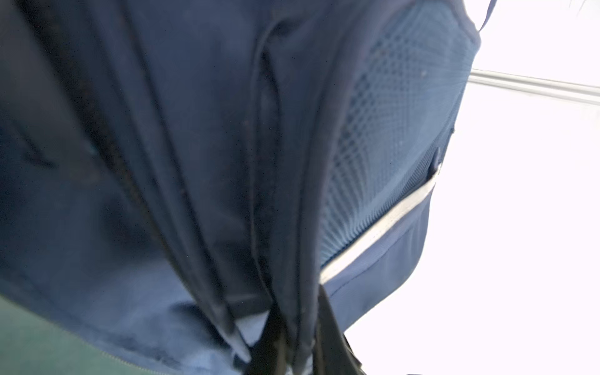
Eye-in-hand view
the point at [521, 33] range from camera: 18.7 inches
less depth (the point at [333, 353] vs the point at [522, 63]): The point at [333, 353]
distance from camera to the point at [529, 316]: 19.6 inches
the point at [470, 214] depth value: 22.8 inches
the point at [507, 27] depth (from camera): 18.9 inches
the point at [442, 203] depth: 24.2 inches
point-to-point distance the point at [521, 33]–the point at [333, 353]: 29.2 inches
